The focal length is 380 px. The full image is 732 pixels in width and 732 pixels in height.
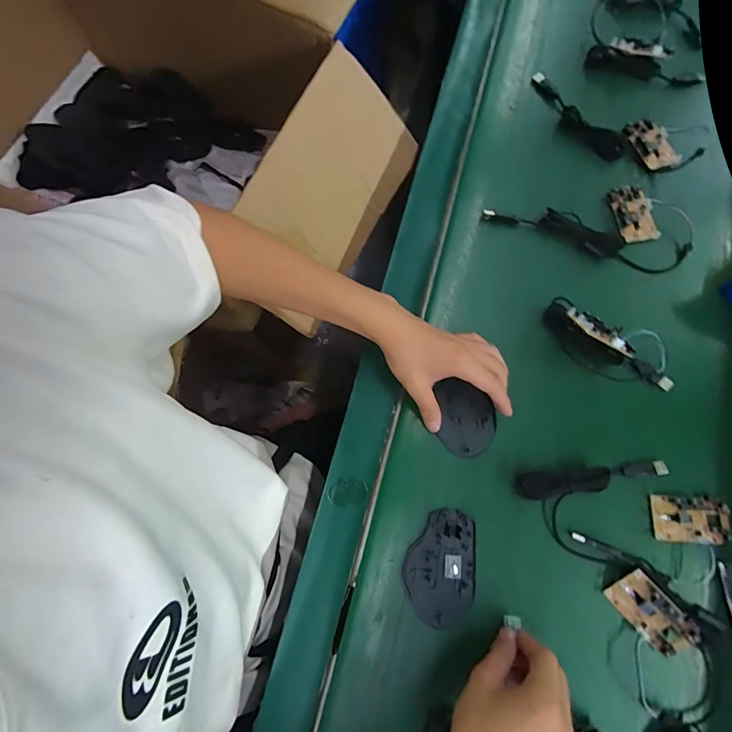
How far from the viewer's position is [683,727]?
1.215 ft

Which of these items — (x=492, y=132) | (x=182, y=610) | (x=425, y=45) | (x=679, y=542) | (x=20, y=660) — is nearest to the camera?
(x=20, y=660)

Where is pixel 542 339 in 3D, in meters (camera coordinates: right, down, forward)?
(0.230, -0.034, 0.500)

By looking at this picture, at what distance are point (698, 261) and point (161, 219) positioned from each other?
63.0cm

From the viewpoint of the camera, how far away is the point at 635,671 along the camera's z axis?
0.387 meters

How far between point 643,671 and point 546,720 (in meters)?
0.174

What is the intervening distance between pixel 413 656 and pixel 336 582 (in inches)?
3.99

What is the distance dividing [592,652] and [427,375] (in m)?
0.328

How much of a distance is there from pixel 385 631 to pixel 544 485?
8.70 inches

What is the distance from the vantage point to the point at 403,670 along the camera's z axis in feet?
1.241

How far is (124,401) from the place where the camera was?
0.784ft

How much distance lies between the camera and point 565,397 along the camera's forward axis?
1.582 feet

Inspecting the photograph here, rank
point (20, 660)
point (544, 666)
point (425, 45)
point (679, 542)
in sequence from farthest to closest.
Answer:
point (425, 45), point (679, 542), point (544, 666), point (20, 660)

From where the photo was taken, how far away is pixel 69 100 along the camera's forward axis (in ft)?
2.310

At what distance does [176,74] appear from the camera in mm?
693

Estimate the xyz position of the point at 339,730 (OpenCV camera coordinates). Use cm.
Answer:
(-2.6, 35.2, 37.2)

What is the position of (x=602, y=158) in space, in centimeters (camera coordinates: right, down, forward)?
(33.2, -29.1, 54.0)

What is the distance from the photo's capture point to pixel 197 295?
334 mm

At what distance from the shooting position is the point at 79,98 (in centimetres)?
70.5

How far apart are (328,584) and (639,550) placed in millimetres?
329

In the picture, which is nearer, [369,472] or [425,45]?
[369,472]

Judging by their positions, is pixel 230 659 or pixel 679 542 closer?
pixel 230 659

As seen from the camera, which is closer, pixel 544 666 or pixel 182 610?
pixel 182 610
